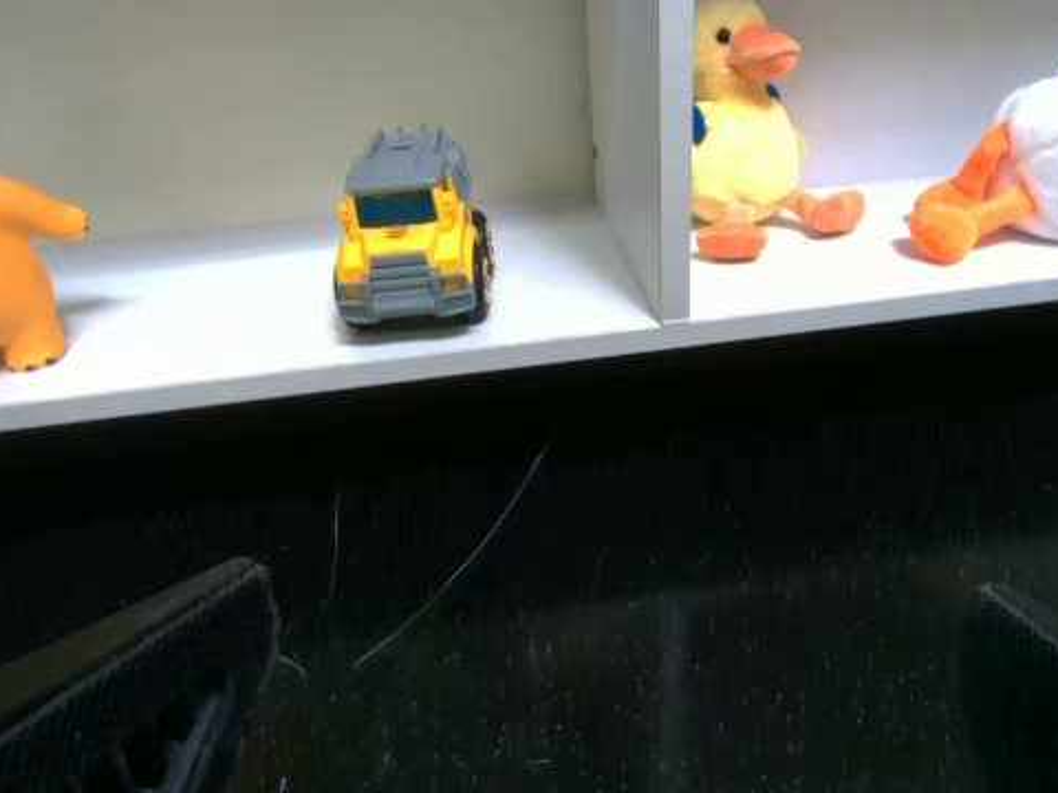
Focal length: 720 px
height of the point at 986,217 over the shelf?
17 mm.
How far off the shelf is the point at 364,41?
96 mm.
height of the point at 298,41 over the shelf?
100 mm.
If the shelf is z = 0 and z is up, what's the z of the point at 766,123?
54 mm.
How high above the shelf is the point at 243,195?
19 mm.
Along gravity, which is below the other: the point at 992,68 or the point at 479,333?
The point at 479,333.
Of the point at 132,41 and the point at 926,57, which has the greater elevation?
The point at 132,41.
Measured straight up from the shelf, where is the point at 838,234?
0 mm.
